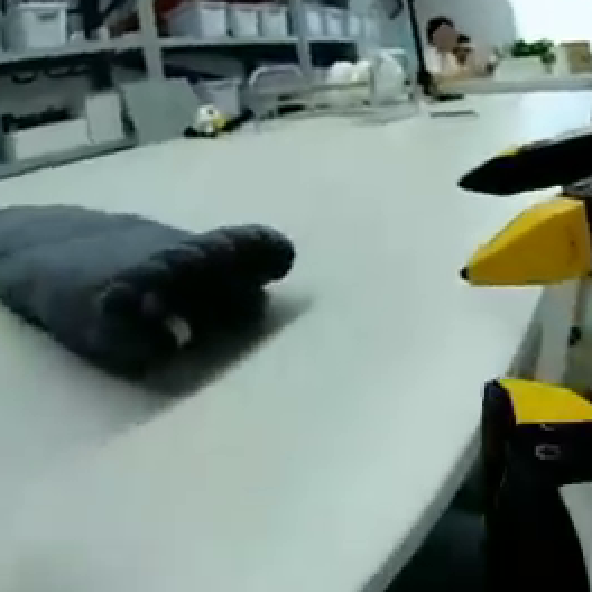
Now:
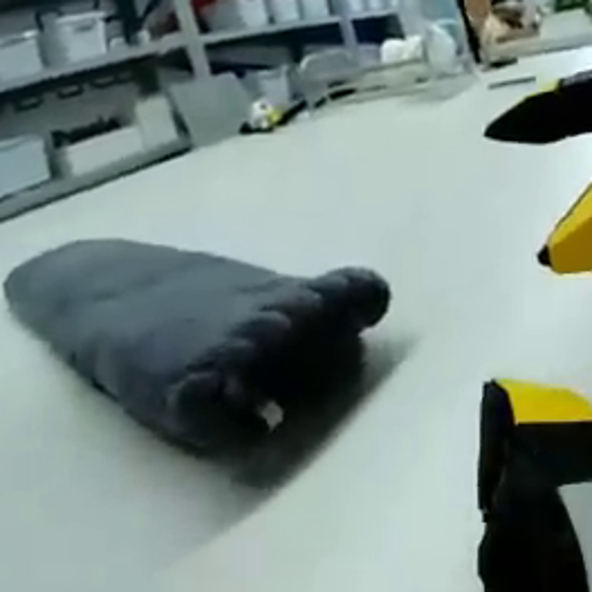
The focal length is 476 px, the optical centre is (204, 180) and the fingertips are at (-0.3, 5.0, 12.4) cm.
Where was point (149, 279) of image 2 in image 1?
[83, 232]
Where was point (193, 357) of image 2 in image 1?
[117, 272]
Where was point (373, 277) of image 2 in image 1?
[281, 238]
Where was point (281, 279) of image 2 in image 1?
[201, 234]
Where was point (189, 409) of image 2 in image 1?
[110, 316]
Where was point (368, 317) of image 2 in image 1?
[274, 272]
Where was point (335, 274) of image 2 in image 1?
[247, 228]
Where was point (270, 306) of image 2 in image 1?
[187, 242]
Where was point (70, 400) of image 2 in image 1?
[4, 332]
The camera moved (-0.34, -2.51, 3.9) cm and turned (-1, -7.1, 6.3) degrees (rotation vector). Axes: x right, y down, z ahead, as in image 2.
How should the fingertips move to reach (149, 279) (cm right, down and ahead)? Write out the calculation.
Same point in image 1: (83, 232)
Lens distortion: small
Corrected for the turn = (83, 232) rotated by (1, 7.1, -6.3) degrees = (150, 232)
Parallax in y = 232 - 279 = -47 px
Pixels from centre = 232 - 180 = 52 px
Depth = (focal length × move down - pixels from centre × move ahead) / parallax = (476 × (-2.51) - 52 × 3.9) / (-47) = (-1194.76 - 202.8) / (-47) = -1397.56 / (-47) = 29.7 cm
Right of the camera ≈ -3.5 cm
Down from the camera ≈ 6.3 cm
From the fingertips = (right, down, depth) - fingertips = (-3.5, 6.3, 29.7) - (-0.3, 5.0, 12.4) = (-3.2, 1.3, 17.3) cm
If I closed now, would that point be between the fingertips? no
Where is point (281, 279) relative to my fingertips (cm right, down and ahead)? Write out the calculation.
Same point in image 1: (201, 234)
Lens distortion: small
Corrected for the turn = (201, 234) rotated by (1, 7.1, -6.3) degrees = (266, 223)
Parallax in y = 223 - 279 = -56 px
Pixels from centre = 223 - 180 = 43 px
Depth = (focal length × move down - pixels from centre × move ahead) / parallax = (476 × (-2.51) - 43 × 3.9) / (-56) = (-1194.76 - 167.7) / (-56) = -1362.46 / (-56) = 24.3 cm
Right of the camera ≈ 4.0 cm
Down from the camera ≈ 5.2 cm
From the fingertips = (right, down, depth) - fingertips = (4.0, 5.2, 24.3) - (-0.3, 5.0, 12.4) = (4.3, 0.2, 11.9) cm
If I closed now, would that point be between the fingertips? no
